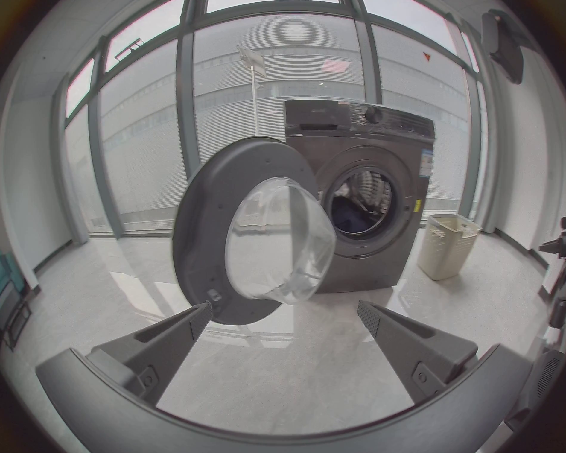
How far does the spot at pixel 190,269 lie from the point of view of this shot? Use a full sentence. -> The spot at pixel 190,269 lies at roughly 203 mm from the camera.
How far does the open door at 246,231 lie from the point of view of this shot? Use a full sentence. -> The open door at 246,231 lies at roughly 269 mm from the camera.
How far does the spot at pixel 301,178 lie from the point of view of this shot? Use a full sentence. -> The spot at pixel 301,178 lies at roughly 378 mm from the camera.
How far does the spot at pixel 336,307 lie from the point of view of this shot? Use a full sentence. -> The spot at pixel 336,307 lies at roughly 668 mm from the camera.
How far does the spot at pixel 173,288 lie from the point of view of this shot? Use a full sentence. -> The spot at pixel 173,288 lies at roughly 791 mm from the camera.
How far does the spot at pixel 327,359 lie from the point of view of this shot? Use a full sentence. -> The spot at pixel 327,359 lies at roughly 454 mm from the camera.
